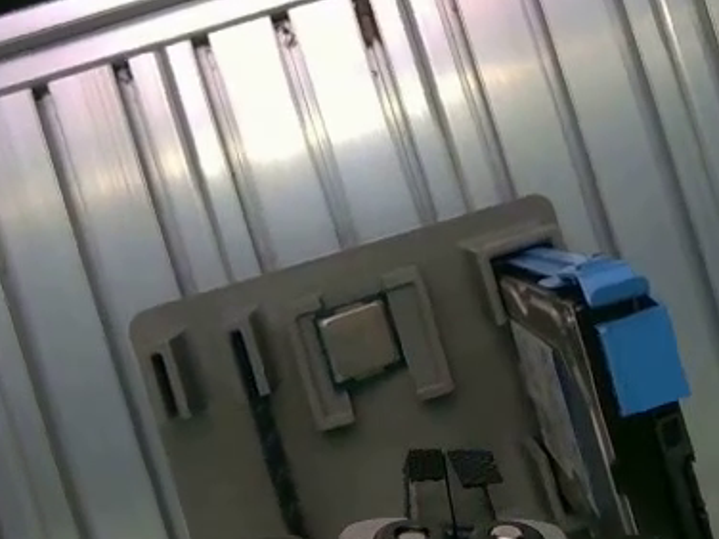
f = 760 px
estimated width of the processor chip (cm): 3
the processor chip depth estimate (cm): 35
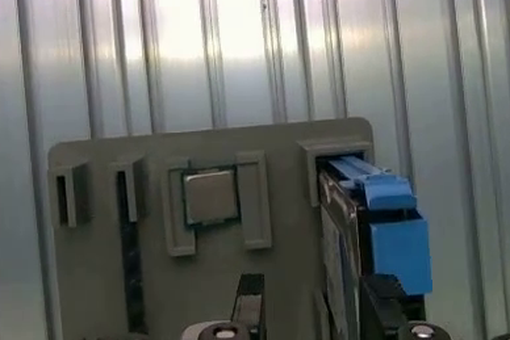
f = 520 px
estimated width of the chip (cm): 3
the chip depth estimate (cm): 32
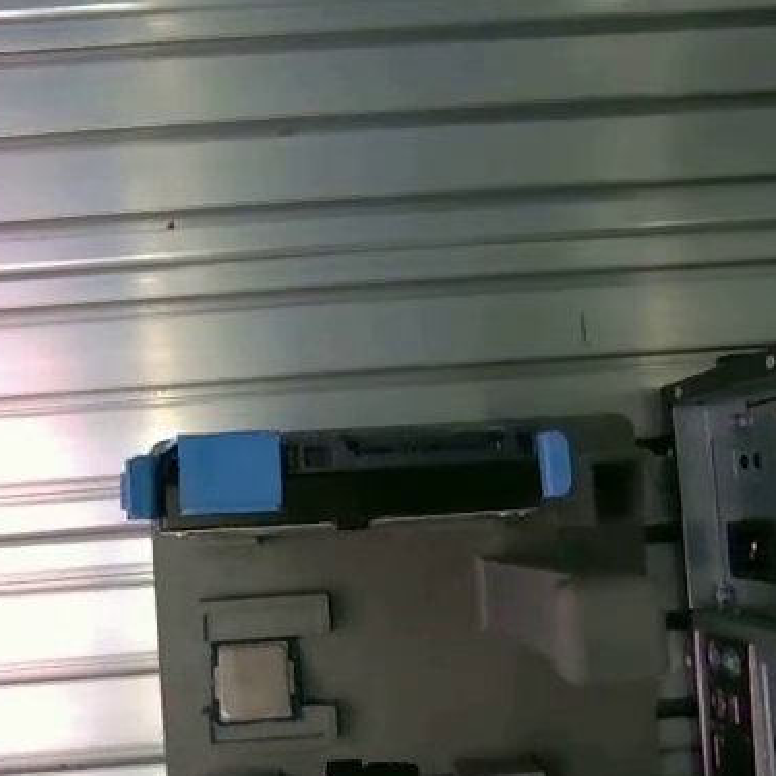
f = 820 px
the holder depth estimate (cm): 36
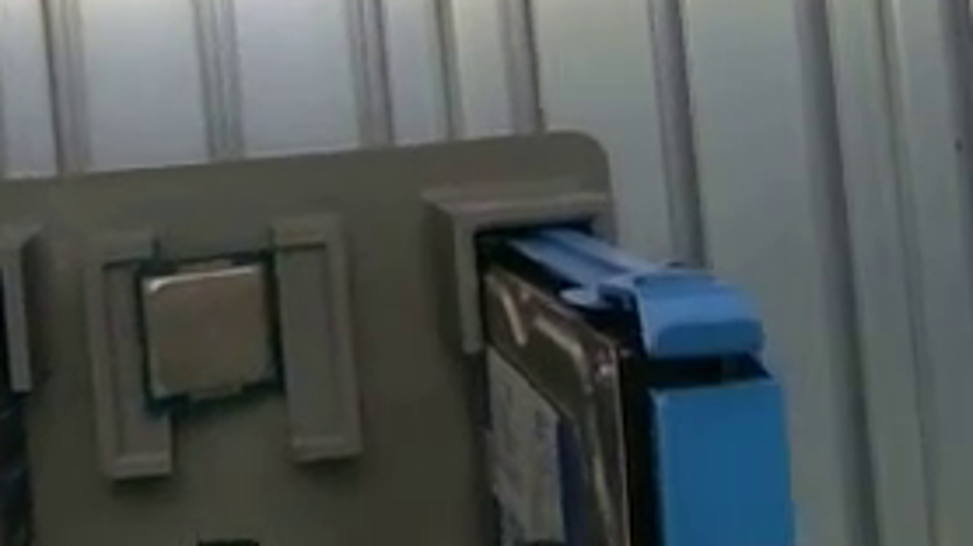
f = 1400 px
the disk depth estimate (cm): 24
